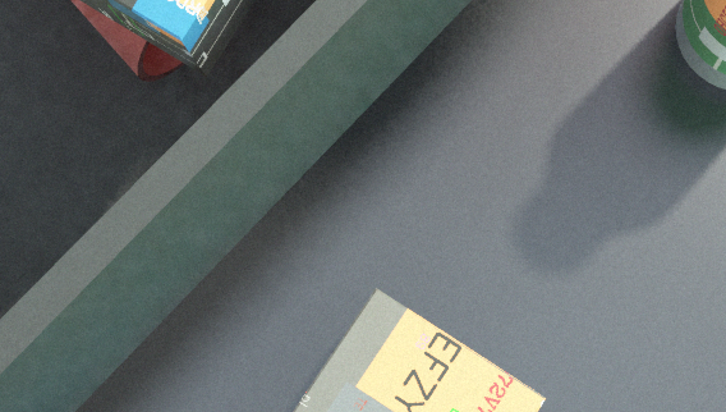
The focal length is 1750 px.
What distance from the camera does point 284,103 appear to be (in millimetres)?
579

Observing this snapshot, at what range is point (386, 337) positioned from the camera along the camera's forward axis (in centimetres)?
63.5

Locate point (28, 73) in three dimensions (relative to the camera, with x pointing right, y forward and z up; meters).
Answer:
(-0.131, 0.686, 0.052)

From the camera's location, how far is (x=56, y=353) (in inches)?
22.61

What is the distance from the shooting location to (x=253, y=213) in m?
0.658

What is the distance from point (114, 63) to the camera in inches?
27.05

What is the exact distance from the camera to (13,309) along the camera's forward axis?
0.543 meters

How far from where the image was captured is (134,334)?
64.4 cm

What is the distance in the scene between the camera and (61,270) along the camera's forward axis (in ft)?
1.792

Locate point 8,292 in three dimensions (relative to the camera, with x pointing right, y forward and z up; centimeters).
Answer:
(-13.4, 66.3, -3.3)

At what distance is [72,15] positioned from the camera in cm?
69.2
